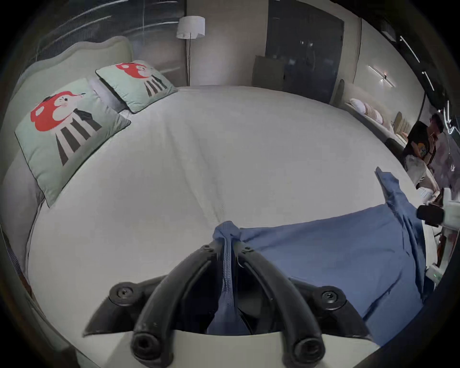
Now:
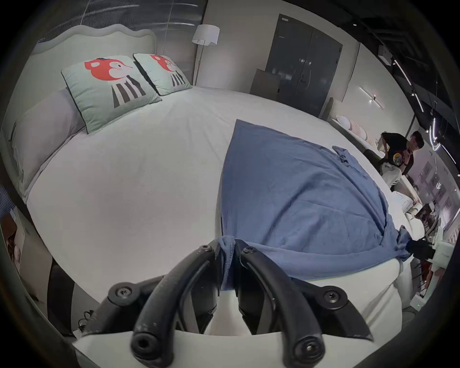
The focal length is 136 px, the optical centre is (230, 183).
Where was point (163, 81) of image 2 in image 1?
[134, 93]
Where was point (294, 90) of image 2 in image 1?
[300, 75]
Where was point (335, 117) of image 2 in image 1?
[348, 101]
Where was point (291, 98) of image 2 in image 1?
[298, 84]
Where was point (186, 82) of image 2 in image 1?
[168, 86]
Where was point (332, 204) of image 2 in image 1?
out of view
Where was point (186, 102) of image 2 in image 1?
[157, 121]
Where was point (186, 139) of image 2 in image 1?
[129, 245]
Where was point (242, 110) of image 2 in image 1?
[240, 120]
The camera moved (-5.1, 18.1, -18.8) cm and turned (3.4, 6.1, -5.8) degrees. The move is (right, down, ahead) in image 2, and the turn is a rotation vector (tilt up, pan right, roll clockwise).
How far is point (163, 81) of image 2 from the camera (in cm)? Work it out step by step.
Match in image 1: (134, 93)
Lens distortion: too large to triangulate
Estimated depth ~ 62.3 cm
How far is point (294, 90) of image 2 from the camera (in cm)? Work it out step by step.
Match in image 1: (300, 75)
Lens distortion: too large to triangulate
Estimated depth ~ 215.2 cm
